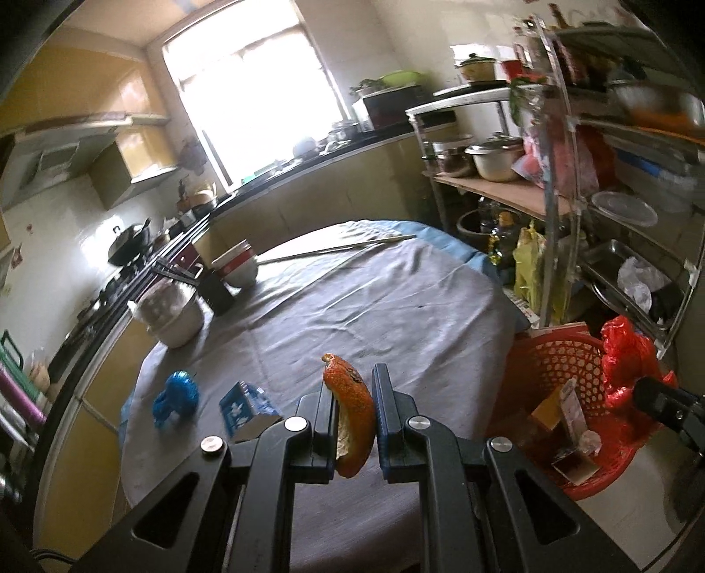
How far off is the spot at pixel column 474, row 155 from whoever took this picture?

73.1cm

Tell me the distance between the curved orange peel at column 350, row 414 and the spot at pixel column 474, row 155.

92.5cm

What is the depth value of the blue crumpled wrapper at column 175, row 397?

36.4cm

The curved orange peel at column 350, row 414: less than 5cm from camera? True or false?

false

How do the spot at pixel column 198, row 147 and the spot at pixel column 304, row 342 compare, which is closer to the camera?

the spot at pixel column 304, row 342

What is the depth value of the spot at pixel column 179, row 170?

170.8cm

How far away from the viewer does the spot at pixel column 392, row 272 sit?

49.7cm

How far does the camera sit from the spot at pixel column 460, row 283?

38.6cm

